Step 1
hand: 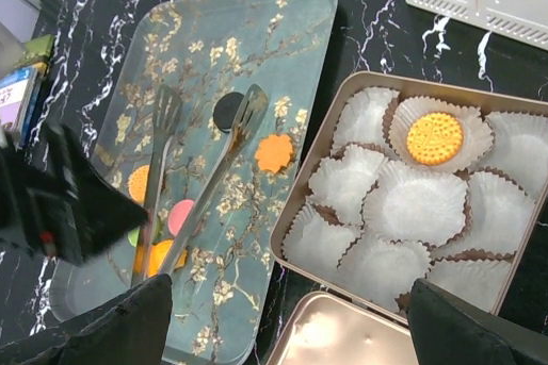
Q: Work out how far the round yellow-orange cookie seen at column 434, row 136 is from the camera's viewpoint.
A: approx. 36.3 cm
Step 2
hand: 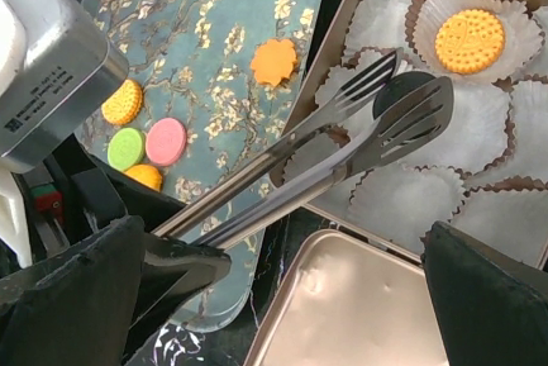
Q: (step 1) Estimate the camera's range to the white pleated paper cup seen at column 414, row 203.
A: approx. 34.8 cm
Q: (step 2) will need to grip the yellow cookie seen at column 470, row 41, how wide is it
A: approx. 4.7 cm
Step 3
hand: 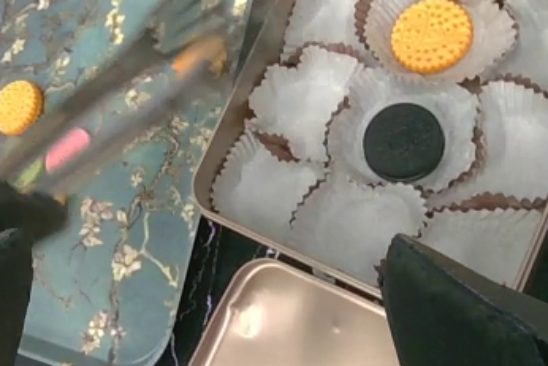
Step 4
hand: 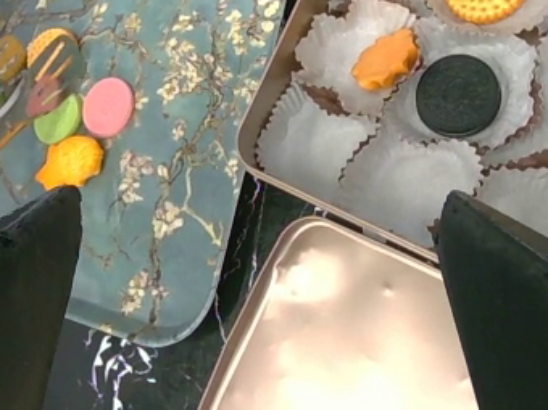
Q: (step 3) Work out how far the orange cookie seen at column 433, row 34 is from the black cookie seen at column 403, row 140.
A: approx. 6.9 cm
